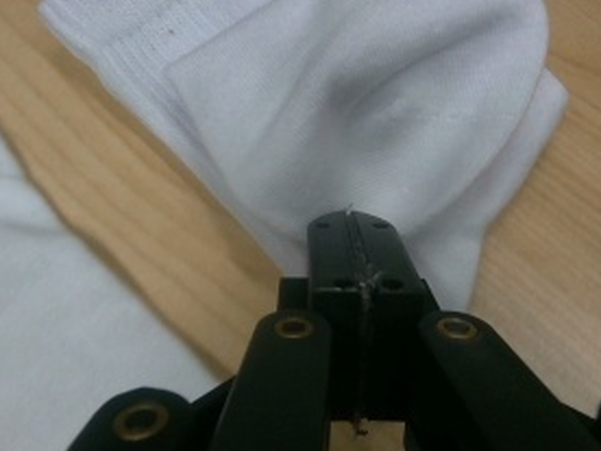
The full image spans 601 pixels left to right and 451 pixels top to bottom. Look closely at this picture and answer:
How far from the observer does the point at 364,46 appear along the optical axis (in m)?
0.098

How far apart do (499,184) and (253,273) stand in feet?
0.194

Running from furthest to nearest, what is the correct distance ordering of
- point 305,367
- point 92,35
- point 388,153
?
1. point 92,35
2. point 388,153
3. point 305,367

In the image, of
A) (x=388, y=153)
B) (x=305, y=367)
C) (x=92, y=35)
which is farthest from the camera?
(x=92, y=35)

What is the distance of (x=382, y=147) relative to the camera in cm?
10.2

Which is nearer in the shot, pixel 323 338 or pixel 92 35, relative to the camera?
pixel 323 338

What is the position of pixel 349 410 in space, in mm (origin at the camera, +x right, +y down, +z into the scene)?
(8, 32, 81)

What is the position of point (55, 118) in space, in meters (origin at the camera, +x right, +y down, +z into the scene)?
(-0.065, -0.028, 0.126)

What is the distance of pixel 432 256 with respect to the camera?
9.6 centimetres

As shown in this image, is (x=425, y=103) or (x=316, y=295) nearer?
(x=316, y=295)

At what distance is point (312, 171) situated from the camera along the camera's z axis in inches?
3.87

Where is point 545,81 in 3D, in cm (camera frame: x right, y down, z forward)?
(6.5, -3.8, 12.6)

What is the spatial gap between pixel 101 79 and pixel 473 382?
0.375 ft

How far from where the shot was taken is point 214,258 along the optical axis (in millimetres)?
115

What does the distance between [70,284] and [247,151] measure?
5.1cm

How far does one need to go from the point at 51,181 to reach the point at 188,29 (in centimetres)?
5.2

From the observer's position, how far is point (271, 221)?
97 millimetres

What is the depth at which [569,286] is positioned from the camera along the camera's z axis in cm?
11.6

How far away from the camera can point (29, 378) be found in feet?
0.332

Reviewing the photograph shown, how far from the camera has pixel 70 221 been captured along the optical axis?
116 millimetres

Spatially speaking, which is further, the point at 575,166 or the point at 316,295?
the point at 575,166

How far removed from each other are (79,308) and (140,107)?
4.8 cm
